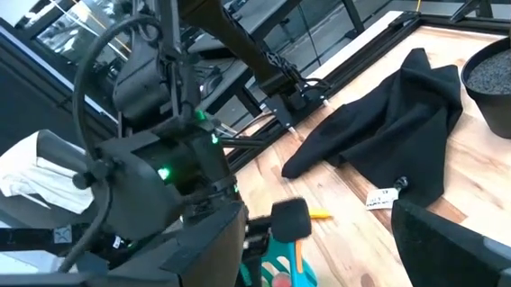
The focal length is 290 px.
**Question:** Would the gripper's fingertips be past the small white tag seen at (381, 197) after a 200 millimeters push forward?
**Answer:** No.

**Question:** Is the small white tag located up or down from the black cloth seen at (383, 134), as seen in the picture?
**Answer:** Down.

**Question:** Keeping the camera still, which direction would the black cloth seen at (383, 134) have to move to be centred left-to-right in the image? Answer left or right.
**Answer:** Left.

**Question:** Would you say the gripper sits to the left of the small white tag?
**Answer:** Yes.

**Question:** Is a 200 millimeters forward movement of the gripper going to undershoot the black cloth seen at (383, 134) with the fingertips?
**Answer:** Yes.

